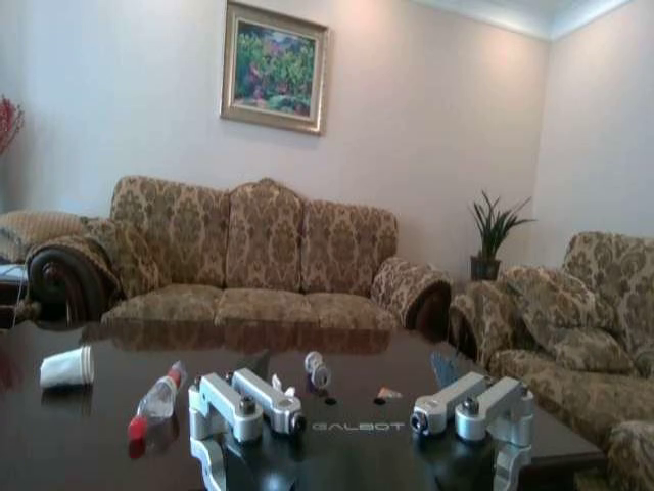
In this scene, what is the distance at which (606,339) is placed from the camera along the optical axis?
1627mm

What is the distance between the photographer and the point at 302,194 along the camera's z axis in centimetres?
282.0

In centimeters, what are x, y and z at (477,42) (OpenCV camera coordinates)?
(137.3, -146.3, 310.3)

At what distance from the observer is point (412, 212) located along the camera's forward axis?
3.058 metres

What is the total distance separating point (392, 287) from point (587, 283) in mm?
1125

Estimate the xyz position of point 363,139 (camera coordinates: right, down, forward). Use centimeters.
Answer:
(28.1, -72.8, 290.8)

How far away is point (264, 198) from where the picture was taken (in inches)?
98.18

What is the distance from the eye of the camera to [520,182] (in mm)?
3309

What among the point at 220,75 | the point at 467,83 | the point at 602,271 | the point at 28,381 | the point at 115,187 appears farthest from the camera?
the point at 467,83

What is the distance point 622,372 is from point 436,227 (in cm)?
170.2

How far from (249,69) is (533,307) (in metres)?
2.335

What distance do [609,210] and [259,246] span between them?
2.786 m

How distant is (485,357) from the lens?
1.784 meters

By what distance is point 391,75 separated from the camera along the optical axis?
2927 millimetres

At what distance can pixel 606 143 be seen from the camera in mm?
2723

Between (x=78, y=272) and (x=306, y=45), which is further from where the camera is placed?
(x=306, y=45)

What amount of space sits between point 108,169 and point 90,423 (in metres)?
2.166

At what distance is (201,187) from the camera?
2.408m

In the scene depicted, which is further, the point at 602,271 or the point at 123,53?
the point at 123,53

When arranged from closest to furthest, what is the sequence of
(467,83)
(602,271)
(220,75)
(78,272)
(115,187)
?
(78,272) → (602,271) → (115,187) → (220,75) → (467,83)

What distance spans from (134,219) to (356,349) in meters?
1.731

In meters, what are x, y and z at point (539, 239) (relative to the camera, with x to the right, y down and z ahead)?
(2.070, -0.081, 3.296)

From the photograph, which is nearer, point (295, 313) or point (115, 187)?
point (295, 313)
